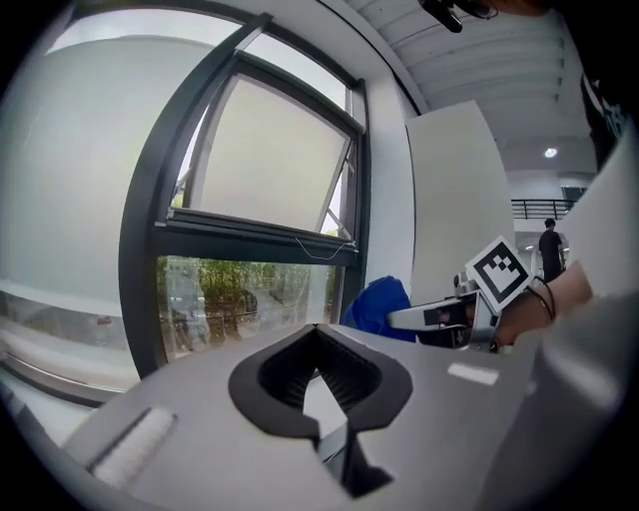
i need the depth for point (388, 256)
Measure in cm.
It's roughly 71.2 centimetres from the lens.
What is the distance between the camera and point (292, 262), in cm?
Looks like 57.7 centimetres.
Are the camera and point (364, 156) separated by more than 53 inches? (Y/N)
N.
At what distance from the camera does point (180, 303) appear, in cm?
It's 43.1 centimetres away.
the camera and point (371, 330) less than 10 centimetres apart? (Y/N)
N.
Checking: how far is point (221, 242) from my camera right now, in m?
Point (221, 242) sits about 0.415 metres away.
